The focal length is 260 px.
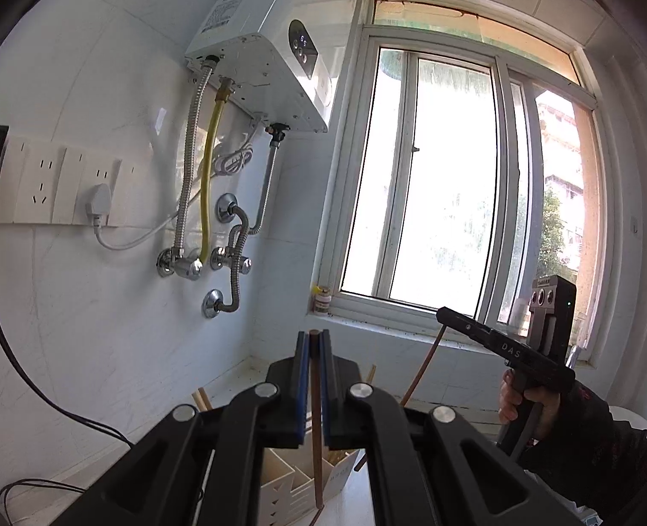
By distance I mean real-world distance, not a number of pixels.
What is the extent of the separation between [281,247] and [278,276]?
0.269 feet

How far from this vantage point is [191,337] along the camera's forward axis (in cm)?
47.9

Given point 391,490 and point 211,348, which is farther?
point 211,348

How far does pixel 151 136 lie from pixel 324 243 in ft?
1.805

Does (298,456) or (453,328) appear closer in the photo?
(453,328)

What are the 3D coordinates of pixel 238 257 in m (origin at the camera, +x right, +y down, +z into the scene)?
(-0.156, -0.012, 0.466)

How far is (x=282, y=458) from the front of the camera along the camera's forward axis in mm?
299

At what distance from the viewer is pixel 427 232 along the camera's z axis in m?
0.744

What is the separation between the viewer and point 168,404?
41.4 centimetres

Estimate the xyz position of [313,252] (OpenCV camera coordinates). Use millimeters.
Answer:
(-27, -28, 706)

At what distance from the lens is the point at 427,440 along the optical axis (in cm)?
6.1

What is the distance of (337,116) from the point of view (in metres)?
0.683

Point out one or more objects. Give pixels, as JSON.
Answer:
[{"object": "window", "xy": [444, 179]}]

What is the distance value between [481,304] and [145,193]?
2.716 ft

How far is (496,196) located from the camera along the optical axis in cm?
64.6

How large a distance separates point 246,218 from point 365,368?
0.498 m

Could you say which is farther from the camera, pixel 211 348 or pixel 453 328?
pixel 211 348

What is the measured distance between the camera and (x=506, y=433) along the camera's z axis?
7.60 inches
